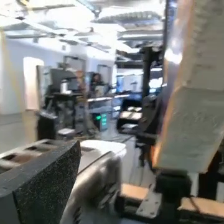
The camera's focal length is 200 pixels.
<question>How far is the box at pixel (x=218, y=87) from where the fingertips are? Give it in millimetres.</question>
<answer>60 mm from the fingertips.</answer>
